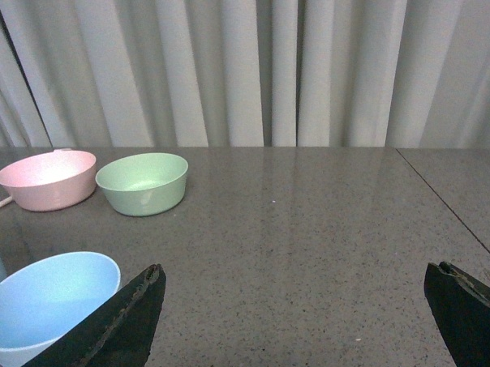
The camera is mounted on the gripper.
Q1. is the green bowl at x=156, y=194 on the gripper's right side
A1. No.

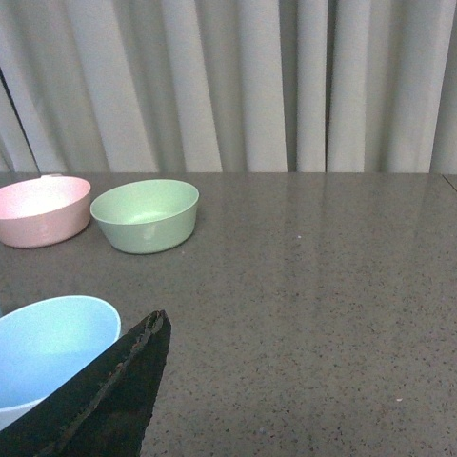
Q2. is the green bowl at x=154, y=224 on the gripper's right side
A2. No.

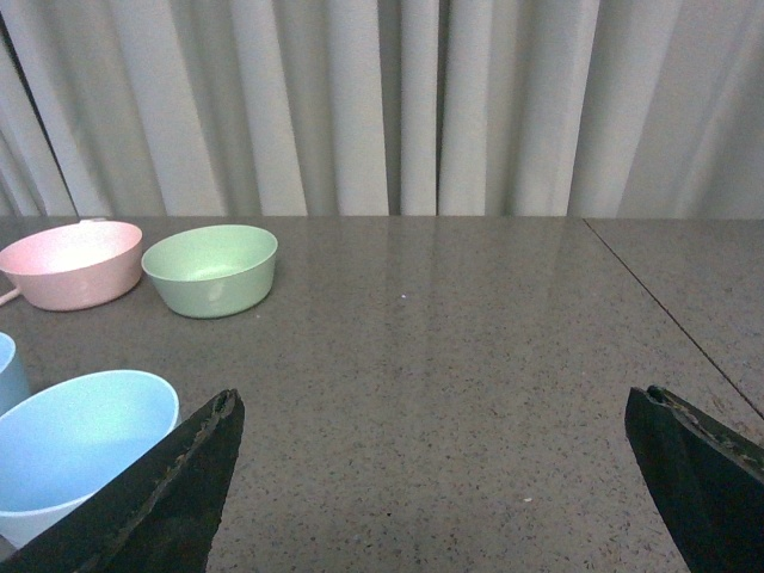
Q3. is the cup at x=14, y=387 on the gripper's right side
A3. No.

